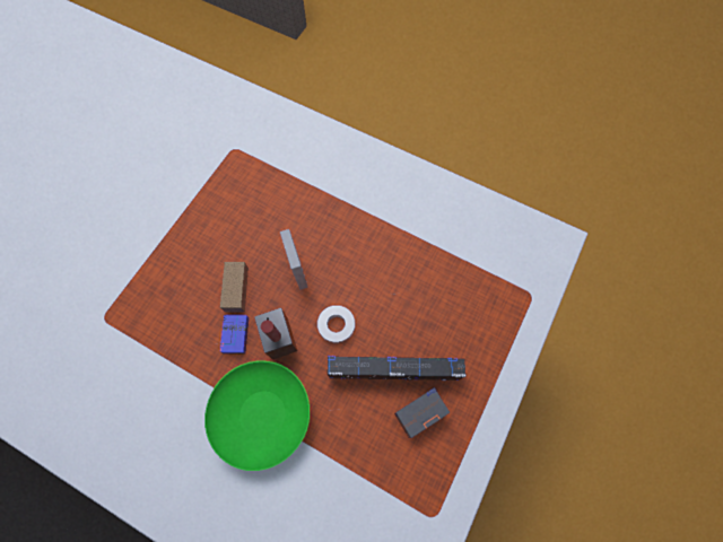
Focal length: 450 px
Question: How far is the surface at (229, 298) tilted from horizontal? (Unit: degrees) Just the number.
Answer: 0

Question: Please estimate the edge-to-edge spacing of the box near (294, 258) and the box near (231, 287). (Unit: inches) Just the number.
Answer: 3.0

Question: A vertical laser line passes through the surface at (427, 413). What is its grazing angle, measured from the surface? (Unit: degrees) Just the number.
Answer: 90

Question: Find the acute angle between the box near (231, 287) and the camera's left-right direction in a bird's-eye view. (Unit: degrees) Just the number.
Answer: 89

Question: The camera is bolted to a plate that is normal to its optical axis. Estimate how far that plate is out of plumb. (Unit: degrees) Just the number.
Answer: 70

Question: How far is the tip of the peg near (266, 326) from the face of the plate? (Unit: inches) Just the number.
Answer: 2.7

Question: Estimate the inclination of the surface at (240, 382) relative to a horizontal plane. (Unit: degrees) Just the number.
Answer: 39

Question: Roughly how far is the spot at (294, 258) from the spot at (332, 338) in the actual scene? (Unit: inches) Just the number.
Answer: 5.9

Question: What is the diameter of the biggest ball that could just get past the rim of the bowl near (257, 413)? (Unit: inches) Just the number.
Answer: 6.1

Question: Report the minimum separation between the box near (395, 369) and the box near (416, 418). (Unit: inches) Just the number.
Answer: 0.6

